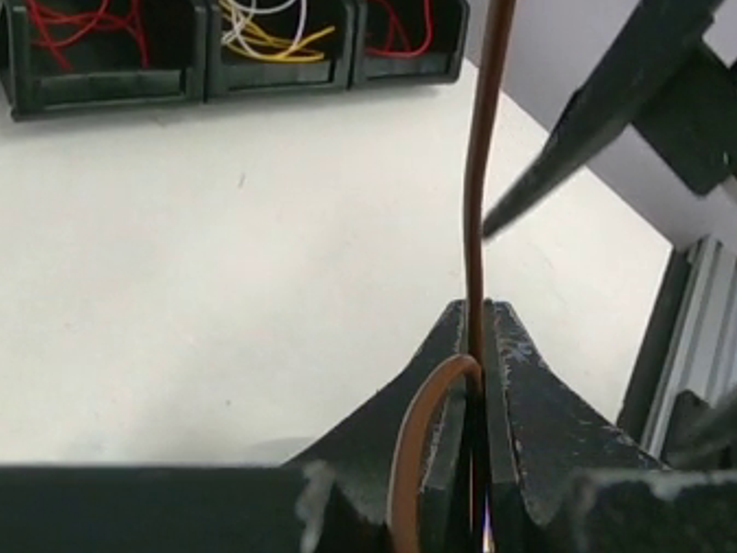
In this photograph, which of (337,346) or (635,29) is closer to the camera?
(635,29)

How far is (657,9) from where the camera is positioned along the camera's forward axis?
23.3 centimetres

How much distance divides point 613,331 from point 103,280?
0.418 m

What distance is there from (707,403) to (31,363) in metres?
0.544

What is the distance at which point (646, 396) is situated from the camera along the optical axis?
0.714m

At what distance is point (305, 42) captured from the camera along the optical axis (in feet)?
2.019

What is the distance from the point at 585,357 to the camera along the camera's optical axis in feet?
2.284

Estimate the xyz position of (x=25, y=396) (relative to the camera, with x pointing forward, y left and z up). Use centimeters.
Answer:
(48.4, 17.9, -6.2)

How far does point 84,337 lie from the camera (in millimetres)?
513

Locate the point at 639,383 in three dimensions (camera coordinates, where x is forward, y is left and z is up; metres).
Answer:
(0.718, -0.233, -0.092)

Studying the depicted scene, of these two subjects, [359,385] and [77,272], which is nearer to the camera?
[77,272]

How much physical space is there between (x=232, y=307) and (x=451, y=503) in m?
0.502

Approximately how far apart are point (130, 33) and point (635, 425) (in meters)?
0.489

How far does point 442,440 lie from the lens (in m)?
0.087

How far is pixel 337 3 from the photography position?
2.079 ft

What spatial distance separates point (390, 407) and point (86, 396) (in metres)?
0.434

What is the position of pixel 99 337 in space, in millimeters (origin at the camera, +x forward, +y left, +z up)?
(517, 151, -34)

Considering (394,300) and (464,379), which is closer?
(464,379)

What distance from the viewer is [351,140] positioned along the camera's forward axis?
67.6 cm

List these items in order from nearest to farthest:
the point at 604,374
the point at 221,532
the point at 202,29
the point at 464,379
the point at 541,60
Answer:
the point at 221,532, the point at 464,379, the point at 202,29, the point at 604,374, the point at 541,60

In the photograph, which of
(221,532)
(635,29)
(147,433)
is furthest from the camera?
(147,433)

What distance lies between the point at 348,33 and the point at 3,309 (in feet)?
0.991

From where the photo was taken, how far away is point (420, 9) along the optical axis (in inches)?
27.97
